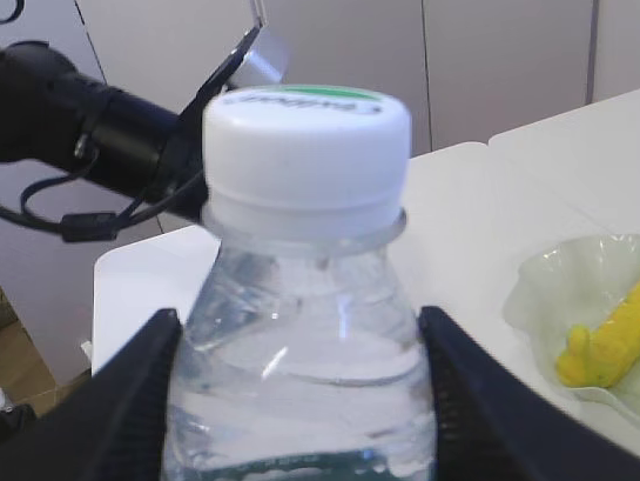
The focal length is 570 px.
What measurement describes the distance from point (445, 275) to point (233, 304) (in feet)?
1.919

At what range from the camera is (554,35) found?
1.367 metres

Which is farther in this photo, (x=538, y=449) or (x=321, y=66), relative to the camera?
(x=321, y=66)

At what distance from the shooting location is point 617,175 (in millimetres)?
749

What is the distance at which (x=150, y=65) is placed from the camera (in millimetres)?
1337

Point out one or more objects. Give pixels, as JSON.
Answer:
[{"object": "white cap", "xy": [308, 129]}]

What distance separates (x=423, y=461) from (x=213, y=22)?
133.3cm

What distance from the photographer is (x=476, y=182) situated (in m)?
0.799

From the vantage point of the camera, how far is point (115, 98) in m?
0.368

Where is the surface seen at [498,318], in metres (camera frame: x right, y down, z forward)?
(0.180, 0.078, 0.598)

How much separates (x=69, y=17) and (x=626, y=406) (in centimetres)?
126.8

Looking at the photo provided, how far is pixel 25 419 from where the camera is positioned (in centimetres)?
56.8

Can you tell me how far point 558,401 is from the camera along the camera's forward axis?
514 millimetres

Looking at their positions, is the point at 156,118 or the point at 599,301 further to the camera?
the point at 599,301

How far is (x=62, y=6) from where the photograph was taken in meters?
1.229

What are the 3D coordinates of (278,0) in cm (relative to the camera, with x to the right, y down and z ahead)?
(-9.4, -55.2, 129.8)

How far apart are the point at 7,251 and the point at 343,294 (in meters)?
1.553
